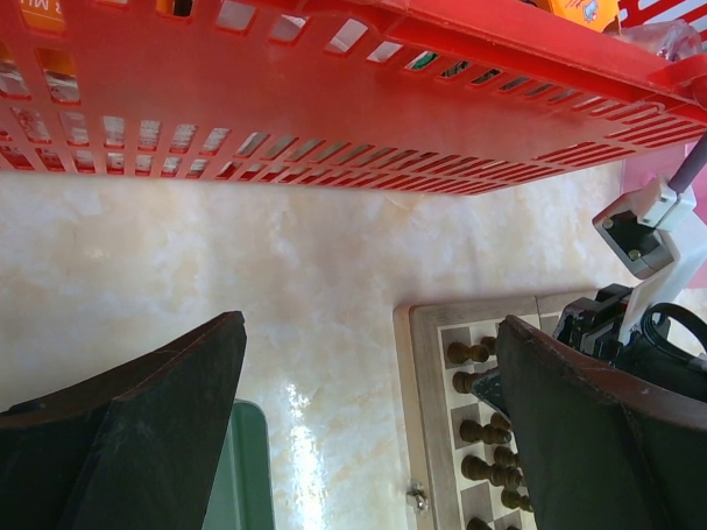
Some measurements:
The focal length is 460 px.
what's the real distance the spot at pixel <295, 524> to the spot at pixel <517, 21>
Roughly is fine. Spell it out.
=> thirty-one centimetres
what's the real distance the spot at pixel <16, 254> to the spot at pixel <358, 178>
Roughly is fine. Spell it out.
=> twenty-one centimetres
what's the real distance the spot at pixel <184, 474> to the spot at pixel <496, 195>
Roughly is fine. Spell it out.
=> forty-one centimetres
